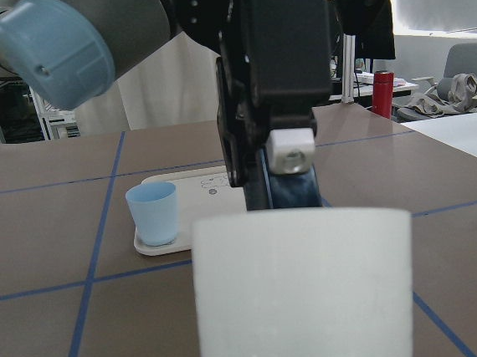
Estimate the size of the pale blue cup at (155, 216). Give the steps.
Real size ≈ 10.4 cm
Endpoints: (148, 182), (161, 245)
Apparent size = √((161 − 148)² + (245 − 182)²) = 64 px
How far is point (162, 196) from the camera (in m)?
0.625
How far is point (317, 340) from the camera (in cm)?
9.7
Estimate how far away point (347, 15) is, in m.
0.244
